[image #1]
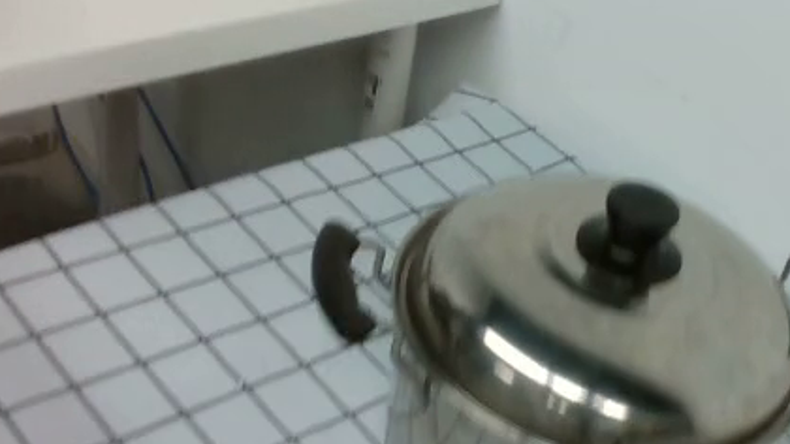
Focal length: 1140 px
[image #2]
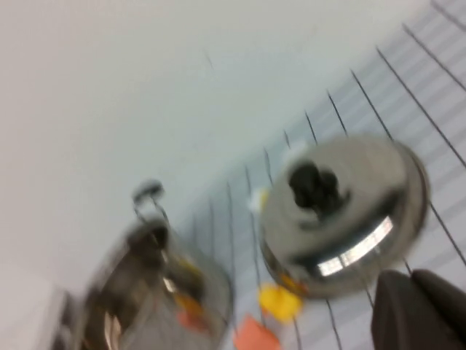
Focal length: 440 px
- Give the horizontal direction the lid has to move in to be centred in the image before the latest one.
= left
